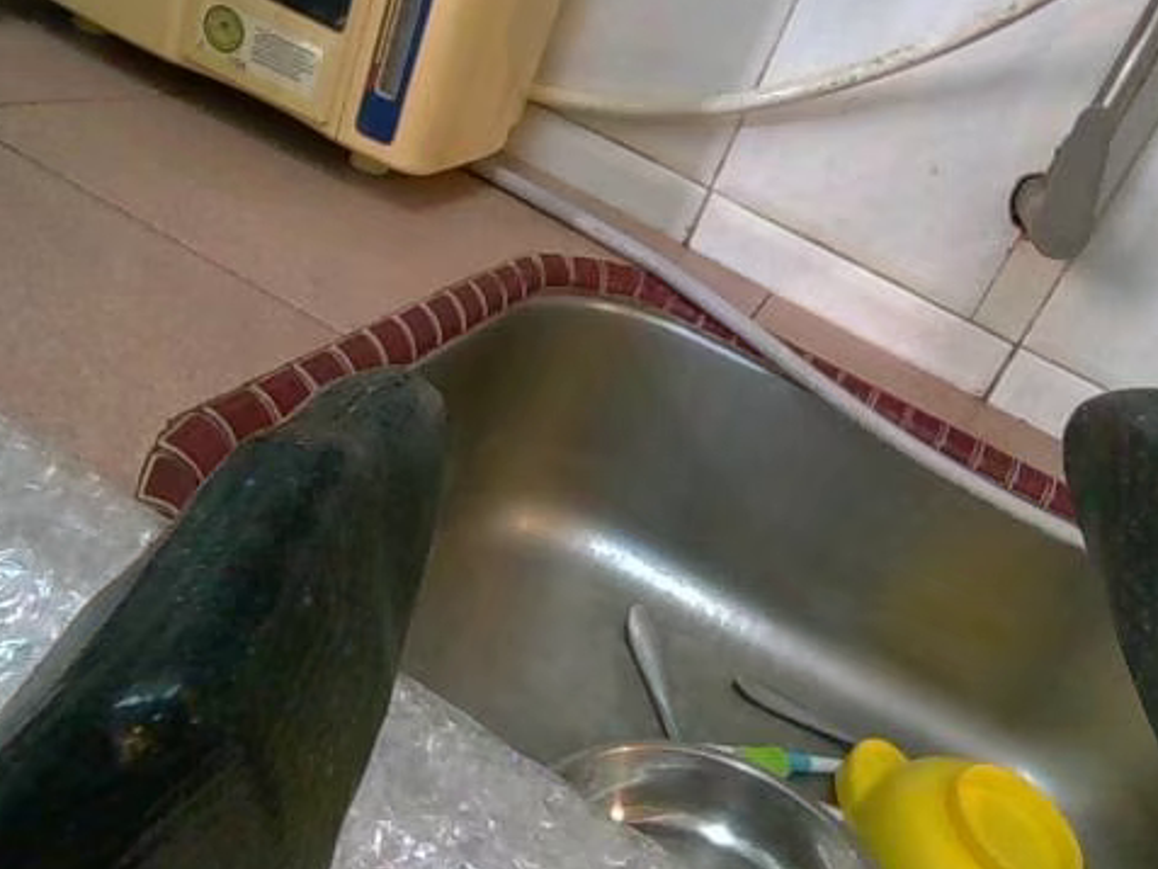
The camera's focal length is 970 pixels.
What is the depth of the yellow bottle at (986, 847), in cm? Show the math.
True span ≈ 9.4 cm
Edges: (863, 847), (1079, 847)
Apparent span = 1079 − 863 = 216 px
Distance = focal length × true span ÷ apparent span = 970 × 9.4 ÷ 216 = 42.2 cm
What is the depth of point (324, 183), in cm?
43.5
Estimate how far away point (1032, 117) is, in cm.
50.6
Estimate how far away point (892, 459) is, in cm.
47.7
